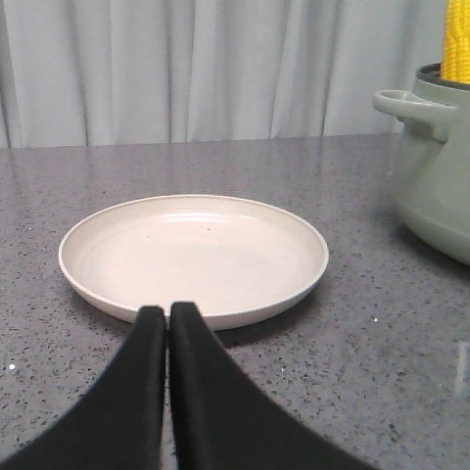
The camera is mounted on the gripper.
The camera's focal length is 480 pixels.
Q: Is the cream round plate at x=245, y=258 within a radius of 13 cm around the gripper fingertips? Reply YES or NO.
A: NO.
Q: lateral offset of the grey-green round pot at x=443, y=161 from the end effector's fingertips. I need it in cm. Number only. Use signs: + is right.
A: 19.8
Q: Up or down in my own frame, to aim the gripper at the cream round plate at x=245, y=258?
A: down
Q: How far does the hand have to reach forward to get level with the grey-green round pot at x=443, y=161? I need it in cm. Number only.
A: 22.8
